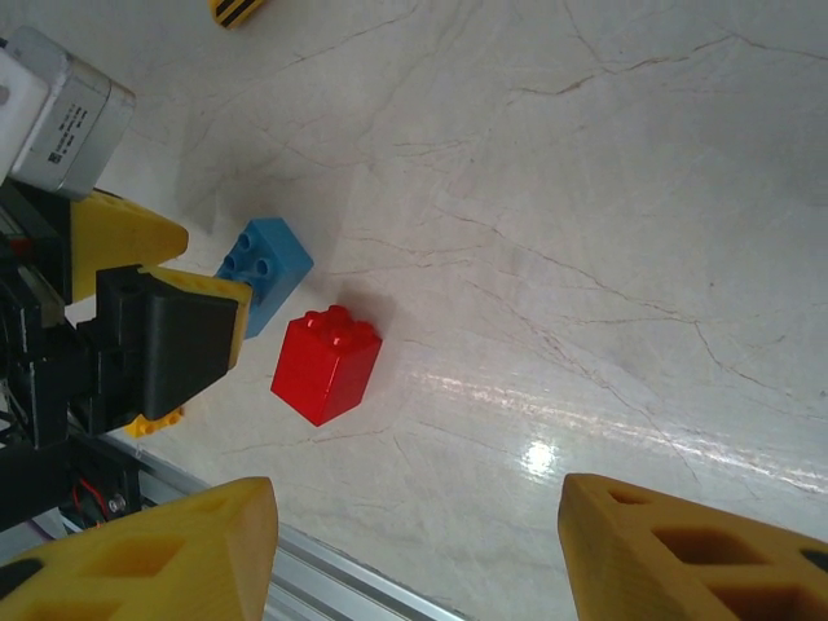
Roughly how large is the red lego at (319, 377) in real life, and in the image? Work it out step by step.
Actual span ≈ 5.2 cm
Edges: (305, 416), (345, 308)
Span in the image = √((345 - 305)² + (416 - 308)²) = 115 px
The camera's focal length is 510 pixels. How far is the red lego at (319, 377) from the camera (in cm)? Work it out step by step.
Distance = focal length × actual span / span in the image = 510 × 5.2 / 115 = 23.1 cm
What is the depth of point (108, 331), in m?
0.182
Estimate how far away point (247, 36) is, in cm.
24.6
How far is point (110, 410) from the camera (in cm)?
19.1
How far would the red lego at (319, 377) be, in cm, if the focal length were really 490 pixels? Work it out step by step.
Distance = focal length × actual span / span in the image = 490 × 5.2 / 115 = 22.2 cm
